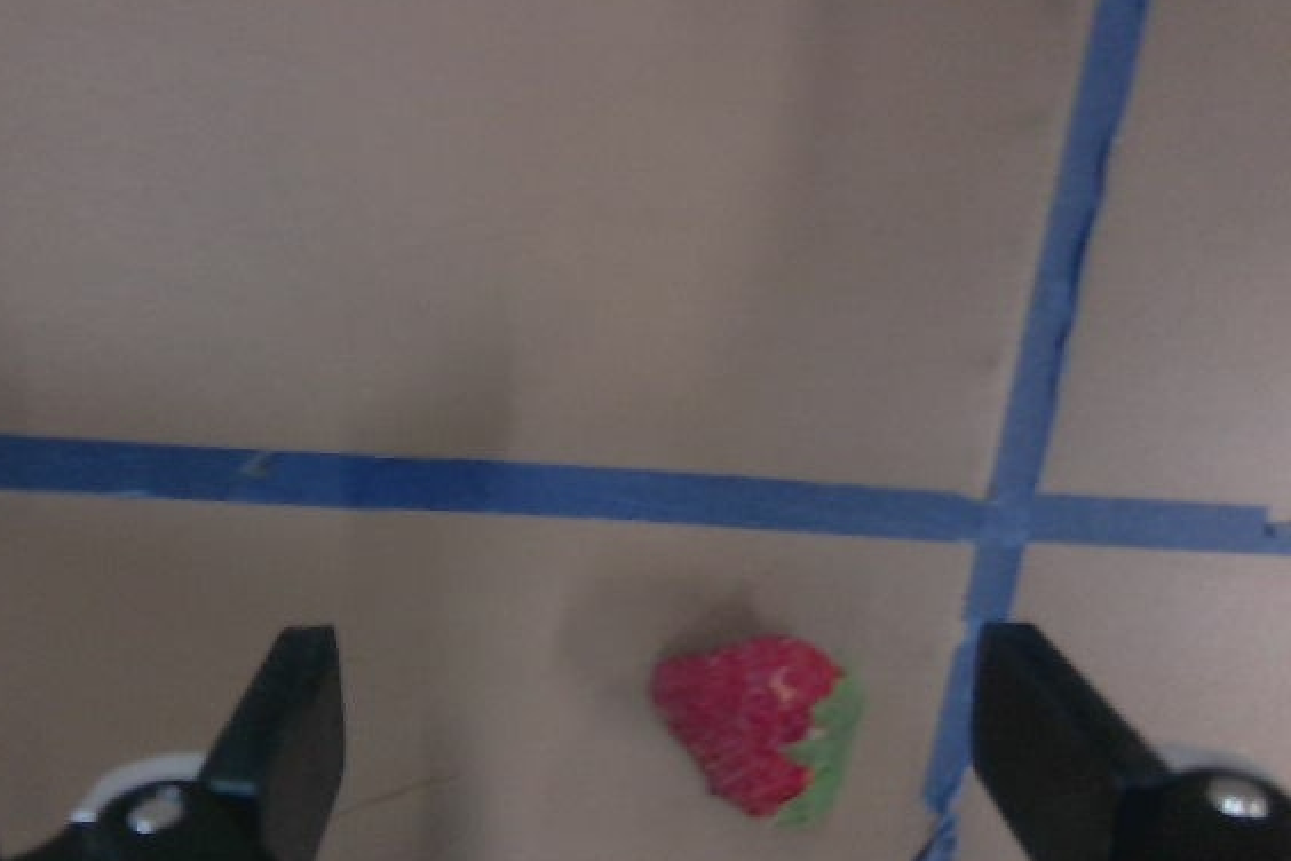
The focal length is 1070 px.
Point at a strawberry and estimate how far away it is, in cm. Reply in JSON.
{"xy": [765, 708], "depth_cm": 17.9}
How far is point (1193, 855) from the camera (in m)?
0.094
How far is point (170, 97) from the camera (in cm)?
17.0
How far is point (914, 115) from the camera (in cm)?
18.3
